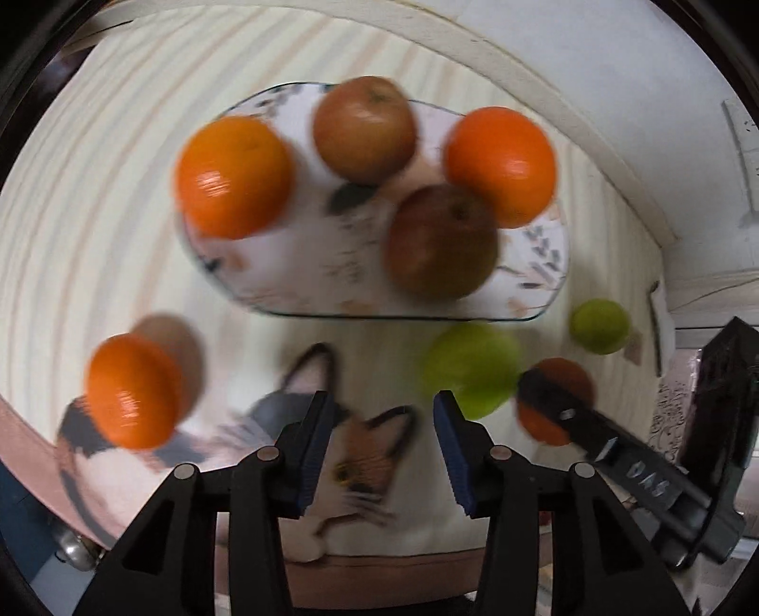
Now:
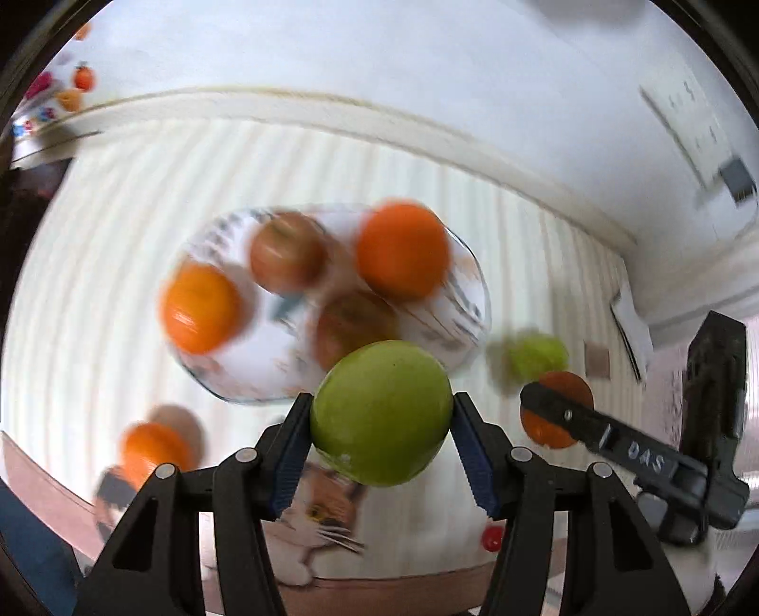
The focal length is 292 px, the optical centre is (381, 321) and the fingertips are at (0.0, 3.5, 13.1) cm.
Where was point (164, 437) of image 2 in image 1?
[148, 358]
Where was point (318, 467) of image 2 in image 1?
[357, 416]
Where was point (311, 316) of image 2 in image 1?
[383, 217]
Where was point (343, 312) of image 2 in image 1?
[448, 205]
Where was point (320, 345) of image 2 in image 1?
[394, 250]
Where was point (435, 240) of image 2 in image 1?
[551, 161]
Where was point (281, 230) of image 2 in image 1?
[375, 90]
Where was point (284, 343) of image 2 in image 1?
[341, 243]
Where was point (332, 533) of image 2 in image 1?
[357, 501]
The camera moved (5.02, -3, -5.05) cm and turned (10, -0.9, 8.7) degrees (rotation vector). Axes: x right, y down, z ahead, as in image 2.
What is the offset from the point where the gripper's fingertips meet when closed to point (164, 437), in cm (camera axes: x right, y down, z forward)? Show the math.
Same point in image 1: (148, 358)
Lens distortion: too large to triangulate
Estimated depth ≈ 15.0 cm
Right of the camera ≈ -15.2 cm
Down from the camera ≈ 8.1 cm
Offset = (right, down, depth) - fingertips = (-15.2, 8.1, 15.0) - (0.0, 3.5, 13.1) = (-15.2, 4.6, 1.9) cm
Between the fingers? no
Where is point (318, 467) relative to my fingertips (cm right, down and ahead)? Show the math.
Same point in image 1: (357, 416)
Lens distortion: too large to triangulate
Estimated depth ≈ 21.2 cm
Right of the camera ≈ -5.2 cm
Down from the camera ≈ 11.9 cm
Offset = (right, down, depth) - fingertips = (-5.2, 11.9, 21.2) - (0.0, 3.5, 13.1) = (-5.2, 8.4, 8.1) cm
Between the fingers? no
